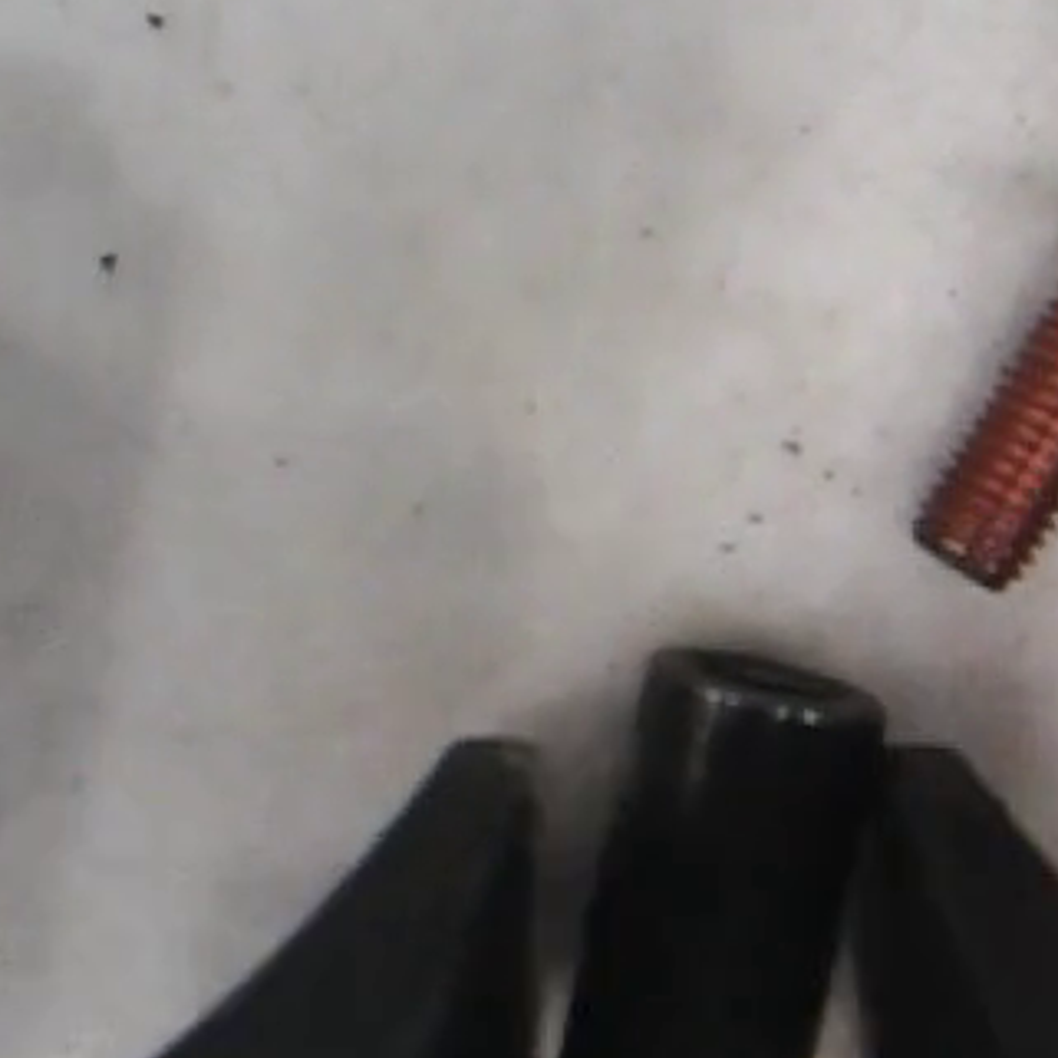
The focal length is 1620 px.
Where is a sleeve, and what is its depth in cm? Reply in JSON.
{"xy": [713, 914], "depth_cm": 11.1}
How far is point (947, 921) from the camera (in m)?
0.090
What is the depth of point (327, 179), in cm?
12.4
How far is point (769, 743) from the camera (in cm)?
11.1
